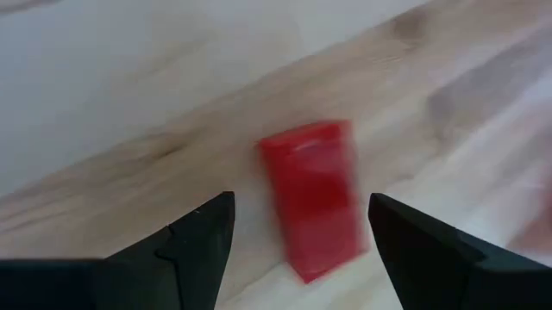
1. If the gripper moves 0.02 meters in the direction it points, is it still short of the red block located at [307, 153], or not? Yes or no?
No
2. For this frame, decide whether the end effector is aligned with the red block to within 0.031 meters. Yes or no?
Yes
